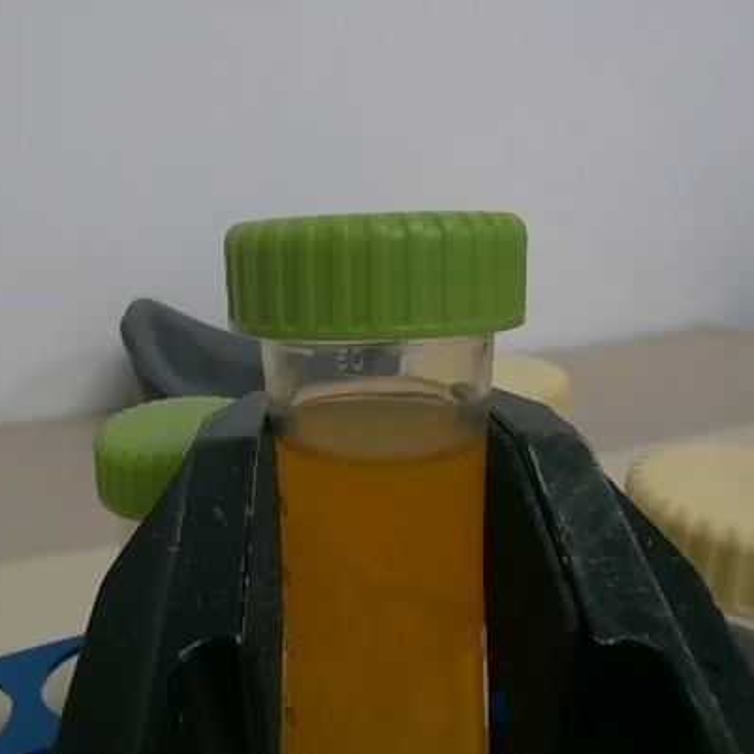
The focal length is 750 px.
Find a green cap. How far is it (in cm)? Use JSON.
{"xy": [418, 275], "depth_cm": 6.9}
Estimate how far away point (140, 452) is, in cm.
12.9
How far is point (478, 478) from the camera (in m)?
0.081
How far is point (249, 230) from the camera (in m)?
0.077
